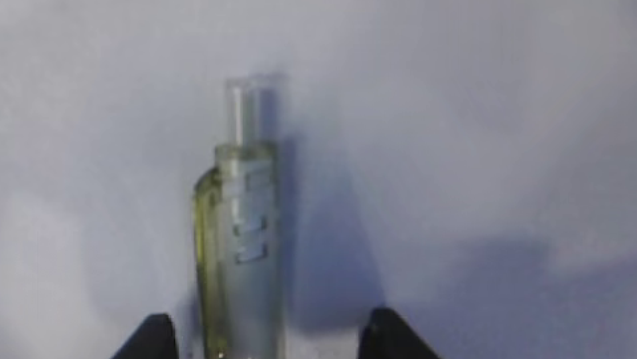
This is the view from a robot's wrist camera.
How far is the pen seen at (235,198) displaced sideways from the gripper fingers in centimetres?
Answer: left: 0.5 cm
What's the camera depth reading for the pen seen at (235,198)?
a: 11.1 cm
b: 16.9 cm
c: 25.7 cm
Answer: a
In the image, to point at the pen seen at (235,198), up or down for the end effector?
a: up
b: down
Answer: a
